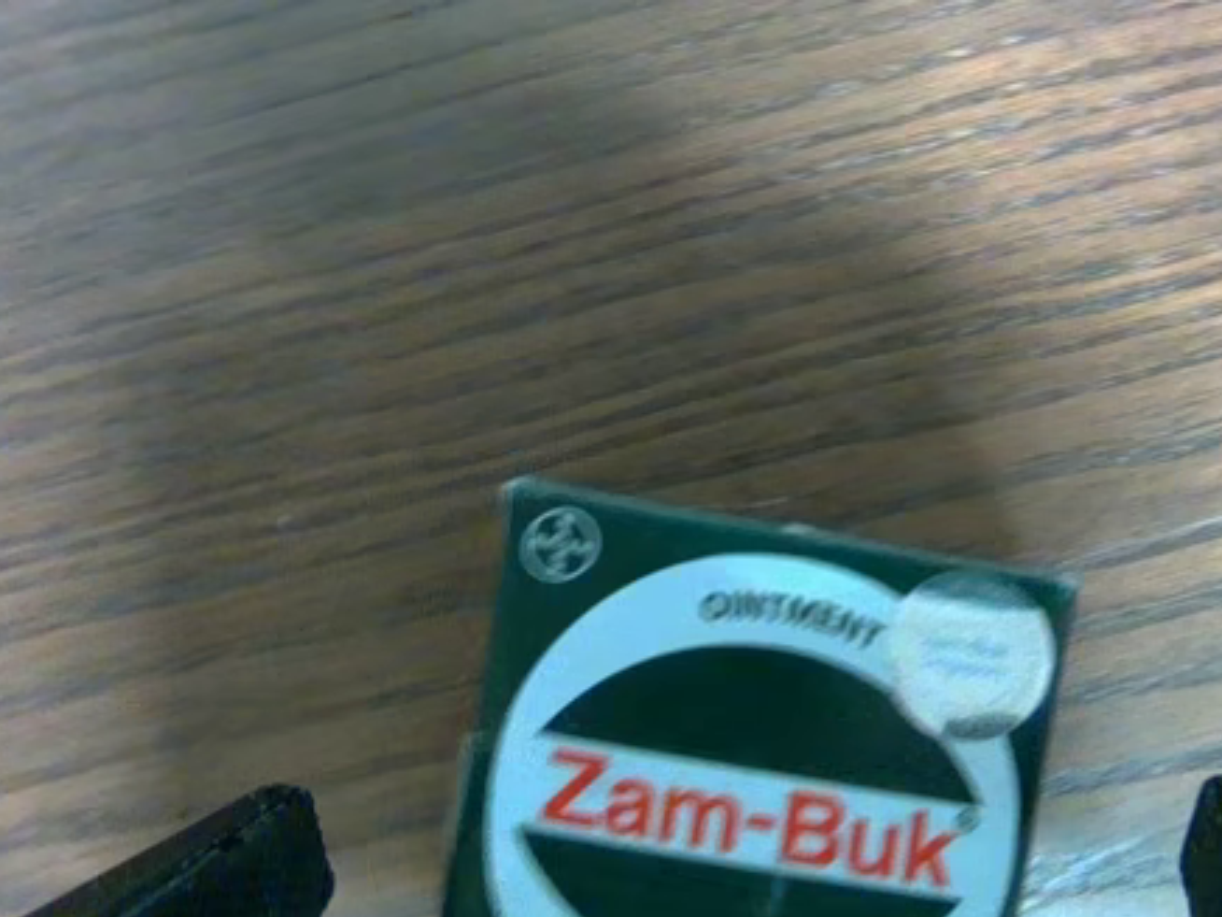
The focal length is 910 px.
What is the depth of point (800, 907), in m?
0.094
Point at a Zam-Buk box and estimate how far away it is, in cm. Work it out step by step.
Pixel: (746, 797)
Edge pixels: (469, 742), (1029, 828)
Size in the image = √((1029 − 469)² + (828 − 742)²) = 567 px
Actual size ≈ 6.0 cm
Distance = focal length × actual size ÷ size in the image = 910 × 6.0 ÷ 567 = 9.6 cm
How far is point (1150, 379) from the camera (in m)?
0.124
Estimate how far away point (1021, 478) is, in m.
0.124
